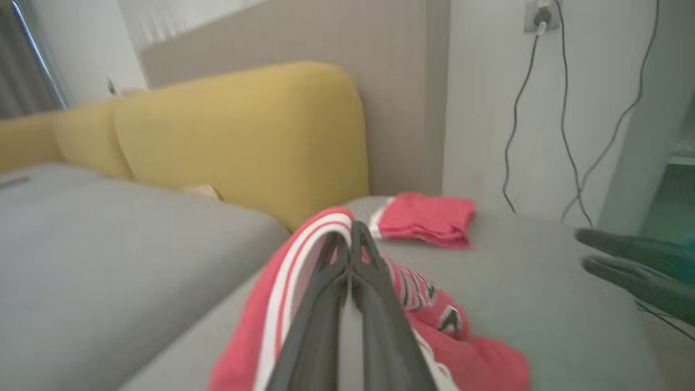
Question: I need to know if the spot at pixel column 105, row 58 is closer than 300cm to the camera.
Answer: Yes.

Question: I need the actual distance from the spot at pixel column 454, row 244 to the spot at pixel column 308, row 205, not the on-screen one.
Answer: 36.8cm.

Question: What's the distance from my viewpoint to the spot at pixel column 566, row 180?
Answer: 79.5cm.

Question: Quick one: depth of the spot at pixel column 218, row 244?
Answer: 62.3cm.

